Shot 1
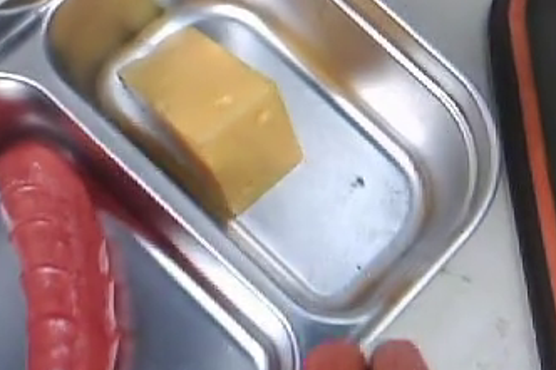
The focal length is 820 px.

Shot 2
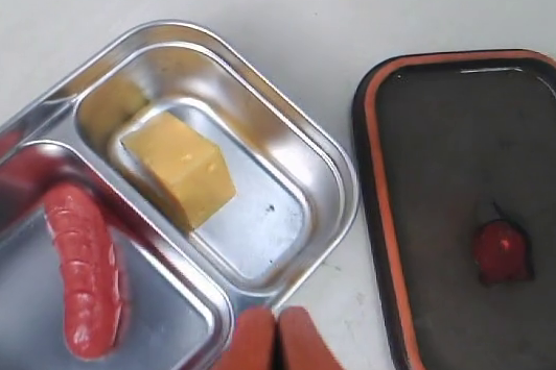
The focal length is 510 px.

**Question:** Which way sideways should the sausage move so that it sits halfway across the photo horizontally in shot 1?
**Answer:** Right.

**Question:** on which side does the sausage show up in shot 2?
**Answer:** Left.

